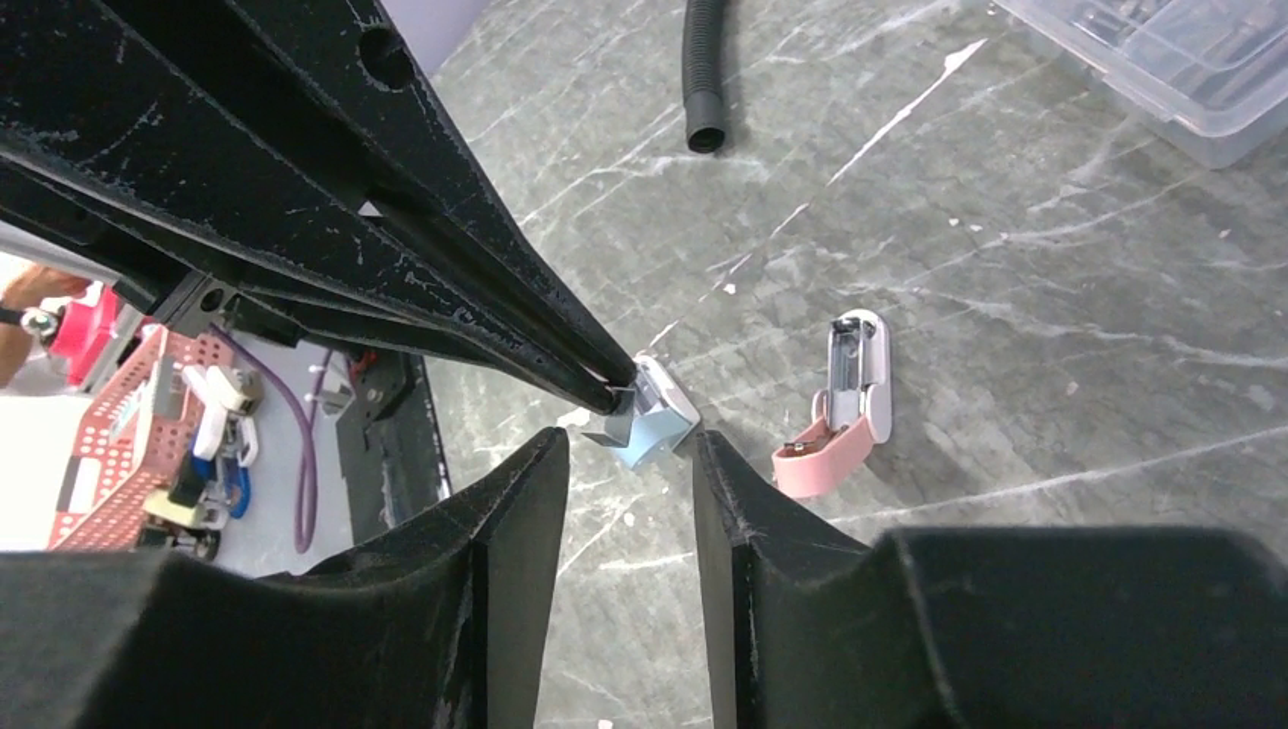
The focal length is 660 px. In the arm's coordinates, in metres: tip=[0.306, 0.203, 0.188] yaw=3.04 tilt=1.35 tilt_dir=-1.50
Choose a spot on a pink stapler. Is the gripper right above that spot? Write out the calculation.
Pink stapler: pixel (820, 456)
Where the gripper would land: (901, 541)
Gap right in the picture ≈ -0.003 m
Gap up in the picture ≈ 0.023 m
Picture right, in the arm's axes = (cos(yaw), sin(yaw)) = (cos(3.04), sin(3.04)) = (-0.995, 0.101)
Picture up, in the arm's axes = (-sin(yaw), cos(yaw)) = (-0.101, -0.995)
Move = gap right * picture right + gap up * picture up = -0.003 * (-0.995, 0.101) + 0.023 * (-0.101, -0.995) = (0.001, -0.023) m
Target = tip + move = (0.306, 0.203) + (0.001, -0.023) = (0.307, 0.180) m
Distance to move = sqrt(0.001^2 + (-0.023)^2) = 0.023 m
Lined up (within 0.02 m)? 0.023 >= 0.02, so no
